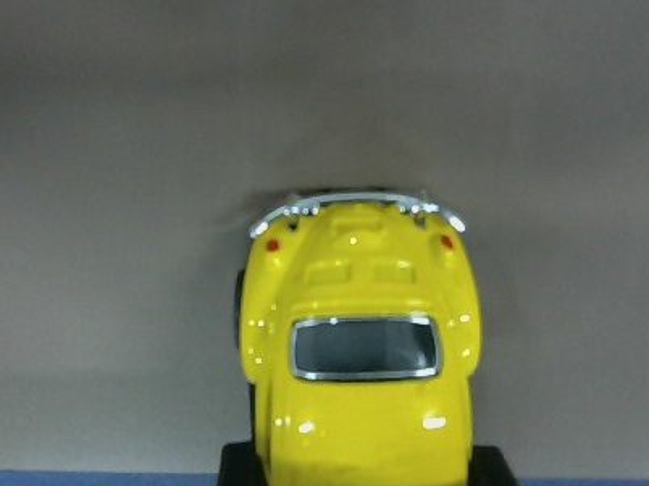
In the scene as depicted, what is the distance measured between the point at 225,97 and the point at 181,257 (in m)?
0.037

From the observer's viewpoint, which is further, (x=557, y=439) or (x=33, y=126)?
(x=557, y=439)

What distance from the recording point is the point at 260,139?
147mm

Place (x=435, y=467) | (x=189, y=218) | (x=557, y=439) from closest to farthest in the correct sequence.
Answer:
(x=435, y=467), (x=189, y=218), (x=557, y=439)

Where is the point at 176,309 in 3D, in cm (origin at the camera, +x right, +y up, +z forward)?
(-3.3, -1.5, 16.5)

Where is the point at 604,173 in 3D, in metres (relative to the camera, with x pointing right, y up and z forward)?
(0.056, 0.014, 0.150)

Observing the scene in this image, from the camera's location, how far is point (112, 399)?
0.577ft

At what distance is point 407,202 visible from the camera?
0.148 metres

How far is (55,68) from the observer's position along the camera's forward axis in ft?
0.464

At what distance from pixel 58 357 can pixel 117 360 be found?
0.044 feet

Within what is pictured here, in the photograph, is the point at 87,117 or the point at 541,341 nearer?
the point at 87,117

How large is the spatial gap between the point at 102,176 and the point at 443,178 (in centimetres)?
6.9

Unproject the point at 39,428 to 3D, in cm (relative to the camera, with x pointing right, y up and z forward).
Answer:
(-6.9, -4.5, 18.0)

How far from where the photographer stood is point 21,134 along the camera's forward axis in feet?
0.483

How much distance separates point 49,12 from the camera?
0.137 m

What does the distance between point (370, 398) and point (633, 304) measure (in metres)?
0.067

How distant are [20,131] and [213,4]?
0.047m

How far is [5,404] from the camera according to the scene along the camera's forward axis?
177 mm

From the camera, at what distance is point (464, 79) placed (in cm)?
14.1

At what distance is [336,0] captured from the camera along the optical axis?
13.5 cm

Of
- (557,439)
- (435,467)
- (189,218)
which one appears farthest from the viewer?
(557,439)

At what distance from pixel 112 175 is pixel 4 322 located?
46 millimetres

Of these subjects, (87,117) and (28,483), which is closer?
(87,117)
